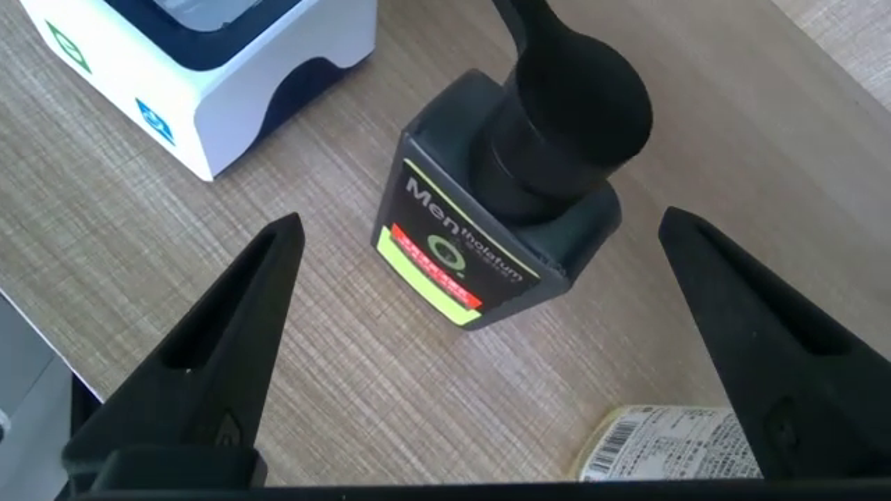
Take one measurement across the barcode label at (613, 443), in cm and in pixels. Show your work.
Real size ~ 2.6 cm
Edges: (595, 472), (628, 420)
Size in pixels = sqrt((628 - 595)**2 + (472 - 420)**2) = 62 px
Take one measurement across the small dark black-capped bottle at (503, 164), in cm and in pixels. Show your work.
Real size ~ 6.1 cm
Edges: (424, 108), (606, 237)
Size in pixels = sqrt((606 - 424)**2 + (237 - 108)**2) = 223 px
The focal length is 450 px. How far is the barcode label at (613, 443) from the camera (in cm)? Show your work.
Depth = focal length * real size / size in pixels = 450 * 2.6 / 62 = 18.9 cm
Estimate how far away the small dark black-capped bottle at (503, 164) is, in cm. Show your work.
Depth = focal length * real size / size in pixels = 450 * 6.1 / 223 = 12.3 cm
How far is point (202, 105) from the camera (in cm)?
15.6
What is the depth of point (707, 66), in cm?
30.3
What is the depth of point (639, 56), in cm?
29.1
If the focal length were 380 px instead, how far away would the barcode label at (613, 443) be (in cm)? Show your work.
Depth = focal length * real size / size in pixels = 380 * 2.6 / 62 = 15.9 cm
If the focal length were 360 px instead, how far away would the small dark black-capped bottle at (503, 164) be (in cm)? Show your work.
Depth = focal length * real size / size in pixels = 360 * 6.1 / 223 = 9.8 cm
